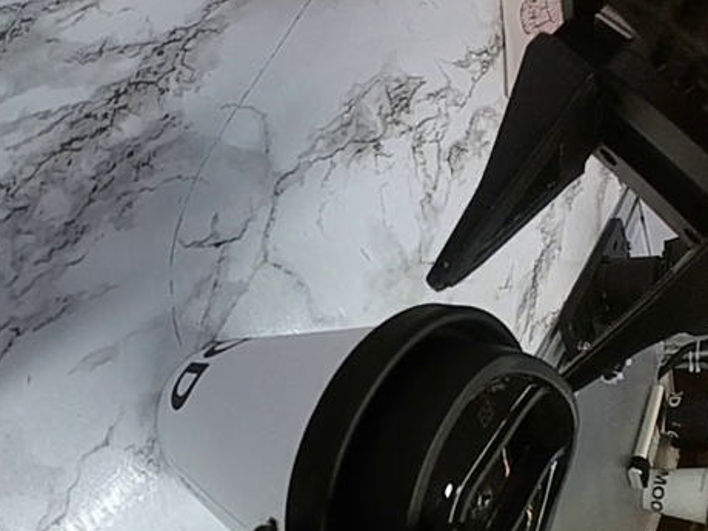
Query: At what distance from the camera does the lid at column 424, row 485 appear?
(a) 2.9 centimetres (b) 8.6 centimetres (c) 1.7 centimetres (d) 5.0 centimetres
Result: (b)
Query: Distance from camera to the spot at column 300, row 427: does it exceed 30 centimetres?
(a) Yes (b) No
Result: (b)
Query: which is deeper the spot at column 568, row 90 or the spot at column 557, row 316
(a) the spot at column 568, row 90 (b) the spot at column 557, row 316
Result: (b)
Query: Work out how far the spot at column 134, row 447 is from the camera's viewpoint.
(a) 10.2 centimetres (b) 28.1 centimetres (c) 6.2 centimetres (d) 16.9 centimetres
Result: (d)
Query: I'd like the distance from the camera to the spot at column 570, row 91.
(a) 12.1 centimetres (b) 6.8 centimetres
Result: (a)
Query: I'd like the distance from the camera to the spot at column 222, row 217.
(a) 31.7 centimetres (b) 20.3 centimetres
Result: (b)
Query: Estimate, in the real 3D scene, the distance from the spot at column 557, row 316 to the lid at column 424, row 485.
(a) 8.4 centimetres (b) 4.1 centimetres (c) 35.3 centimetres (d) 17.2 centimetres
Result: (c)
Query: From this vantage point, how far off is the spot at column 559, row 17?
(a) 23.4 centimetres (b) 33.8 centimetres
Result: (b)
